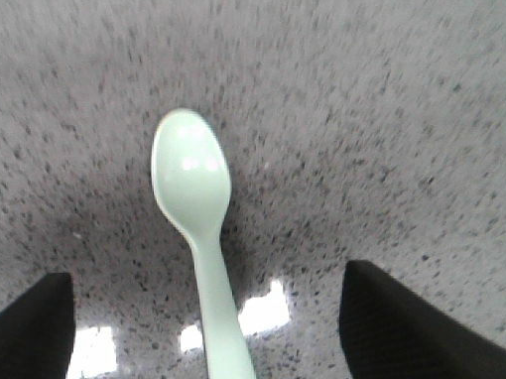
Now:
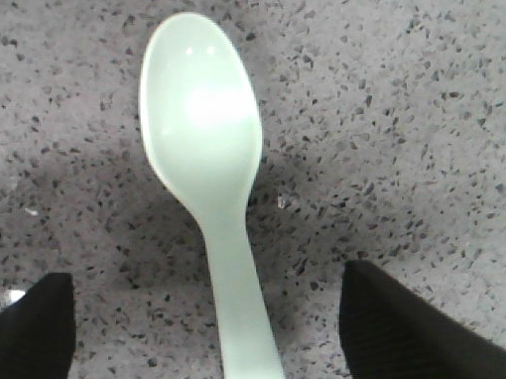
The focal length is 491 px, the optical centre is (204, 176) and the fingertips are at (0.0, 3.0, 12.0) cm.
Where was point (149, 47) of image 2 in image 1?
[158, 130]
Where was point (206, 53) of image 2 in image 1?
[194, 134]
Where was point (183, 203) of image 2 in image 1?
[178, 231]
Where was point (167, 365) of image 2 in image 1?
[165, 348]
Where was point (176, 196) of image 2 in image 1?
[174, 226]
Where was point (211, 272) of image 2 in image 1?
[197, 280]
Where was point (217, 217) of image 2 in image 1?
[201, 241]
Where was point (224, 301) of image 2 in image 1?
[206, 302]
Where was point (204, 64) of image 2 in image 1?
[192, 142]
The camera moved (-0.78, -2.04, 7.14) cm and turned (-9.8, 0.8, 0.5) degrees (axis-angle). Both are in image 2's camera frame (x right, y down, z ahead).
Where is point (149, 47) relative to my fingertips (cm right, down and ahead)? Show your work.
Same point in image 1: (158, 130)
Lens distortion: small
Corrected for the turn = (158, 130) rotated by (9.8, -0.8, -0.5) degrees = (149, 43)
Parallax in y = 43 - 47 = -4 px, too small to triangulate
Depth: about 13.1 cm
Right of the camera = (x - centre x) * depth / focal length = (149 - 204) * 13.1 / 491 = -1.5 cm
Down from the camera = (y - centre y) * depth / focal length = (47 - 176) * 13.1 / 491 = -3.4 cm
From the fingertips = (right, down, depth) - fingertips = (-1.5, -3.4, 13.1) - (0.0, 3.0, 12.0) = (-1.5, -6.4, 1.1) cm
Is that point where the fingertips would close? no
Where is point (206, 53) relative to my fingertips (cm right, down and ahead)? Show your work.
Same point in image 1: (194, 134)
Lens distortion: small
Corrected for the turn = (194, 134) rotated by (9.8, -0.8, -0.5) degrees = (186, 47)
Parallax in x = 186 - 206 = -20 px
Pixels from centre = 186 - 204 = -18 px
Depth = (focal length * move right - pixels from centre * move ahead) / parallax = (491 * (-0.78) - (-18) * 7.14) / (-20) = (-382.98 - (-128.52)) / (-20) = -254.46 / (-20) = 12.7 cm
Right of the camera = (x - centre x) * depth / focal length = (206 - 204) * 12.7 / 491 = 0.1 cm
Down from the camera = (y - centre y) * depth / focal length = (53 - 176) * 12.7 / 491 = -3.2 cm
From the fingertips = (right, down, depth) - fingertips = (0.1, -3.2, 12.7) - (0.0, 3.0, 12.0) = (0.1, -6.2, 0.7) cm
Is that point where the fingertips would close? no
